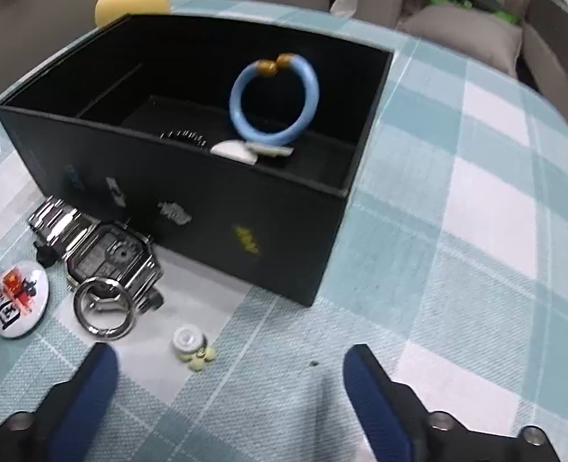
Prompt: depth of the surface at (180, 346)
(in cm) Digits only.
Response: 13.0

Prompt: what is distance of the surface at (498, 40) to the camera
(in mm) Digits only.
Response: 996

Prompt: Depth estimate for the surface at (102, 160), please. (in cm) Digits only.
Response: 12.7

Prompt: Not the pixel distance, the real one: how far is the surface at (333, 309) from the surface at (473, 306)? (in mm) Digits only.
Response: 77

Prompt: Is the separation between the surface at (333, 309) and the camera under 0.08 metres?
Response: nope

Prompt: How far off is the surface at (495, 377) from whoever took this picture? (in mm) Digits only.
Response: 139

